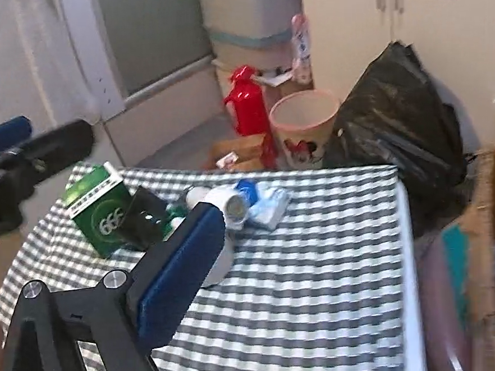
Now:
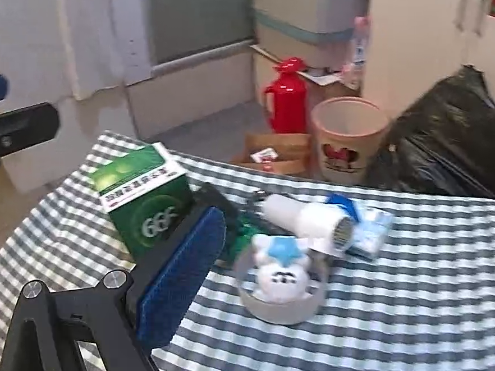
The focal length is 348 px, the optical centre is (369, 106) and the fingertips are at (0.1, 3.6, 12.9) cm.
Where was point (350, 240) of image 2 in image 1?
[247, 215]
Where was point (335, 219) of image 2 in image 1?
[227, 198]
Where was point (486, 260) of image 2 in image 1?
[370, 221]
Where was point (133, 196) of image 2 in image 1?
[88, 203]
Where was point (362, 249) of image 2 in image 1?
[260, 222]
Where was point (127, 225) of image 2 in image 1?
[88, 228]
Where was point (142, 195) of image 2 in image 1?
[94, 201]
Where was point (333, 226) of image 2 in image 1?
[226, 204]
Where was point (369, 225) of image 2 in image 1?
[265, 201]
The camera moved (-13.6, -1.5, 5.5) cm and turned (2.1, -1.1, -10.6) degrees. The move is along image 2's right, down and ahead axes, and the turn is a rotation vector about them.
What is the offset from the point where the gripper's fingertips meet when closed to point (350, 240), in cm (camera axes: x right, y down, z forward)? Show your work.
In image 1: (247, 215)
Lens distortion: too large to triangulate
Estimated depth: about 30.7 cm
Right of the camera: about -1.8 cm
Down from the camera: about 12.5 cm
From the fingertips = (right, down, depth) - fingertips = (-1.8, 12.5, 30.7) - (0.1, 3.6, 12.9) = (-1.9, 8.9, 17.8) cm
Between the fingers? no
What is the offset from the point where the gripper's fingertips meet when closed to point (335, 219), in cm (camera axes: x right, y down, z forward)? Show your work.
In image 1: (227, 198)
Lens distortion: too large to triangulate
Estimated depth: about 29.2 cm
Right of the camera: about -2.9 cm
Down from the camera: about 9.9 cm
From the fingertips = (right, down, depth) - fingertips = (-2.9, 9.9, 29.2) - (0.1, 3.6, 12.9) = (-3.0, 6.3, 16.3) cm
Between the fingers? no
